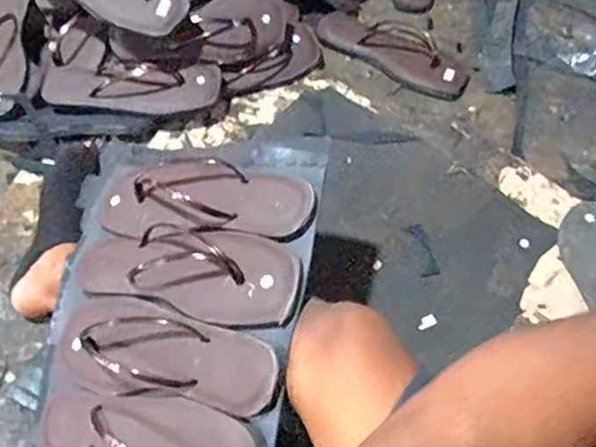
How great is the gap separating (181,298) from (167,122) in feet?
1.199

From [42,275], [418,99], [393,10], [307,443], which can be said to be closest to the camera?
[307,443]

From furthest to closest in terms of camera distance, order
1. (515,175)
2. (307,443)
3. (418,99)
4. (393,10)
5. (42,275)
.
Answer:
(393,10) > (418,99) > (515,175) > (42,275) > (307,443)

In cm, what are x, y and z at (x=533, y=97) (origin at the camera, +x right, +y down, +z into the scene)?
(36.4, -19.5, 89.7)

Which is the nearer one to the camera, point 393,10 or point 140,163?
point 140,163

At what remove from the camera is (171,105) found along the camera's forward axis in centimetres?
82.4

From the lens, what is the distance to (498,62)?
0.918 metres

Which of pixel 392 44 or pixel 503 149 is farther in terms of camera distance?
pixel 392 44

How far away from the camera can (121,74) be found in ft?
2.717

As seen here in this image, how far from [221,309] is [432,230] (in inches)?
13.50

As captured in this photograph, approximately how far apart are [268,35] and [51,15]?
0.337m

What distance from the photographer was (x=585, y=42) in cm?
93.2

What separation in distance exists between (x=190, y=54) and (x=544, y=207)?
0.542 m

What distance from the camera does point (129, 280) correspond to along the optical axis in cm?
57.9

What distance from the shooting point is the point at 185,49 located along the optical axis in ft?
2.718

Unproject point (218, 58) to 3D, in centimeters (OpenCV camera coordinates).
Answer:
(-12.0, -25.0, 84.9)

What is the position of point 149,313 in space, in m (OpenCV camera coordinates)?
(-0.148, 0.090, 0.558)

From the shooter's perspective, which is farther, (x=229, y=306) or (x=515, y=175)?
(x=515, y=175)

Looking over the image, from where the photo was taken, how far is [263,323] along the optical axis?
1.702 ft

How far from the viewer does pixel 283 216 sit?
55.7 cm

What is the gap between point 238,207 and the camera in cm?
57.7

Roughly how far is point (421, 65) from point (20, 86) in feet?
2.007

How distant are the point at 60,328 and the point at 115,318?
0.289ft
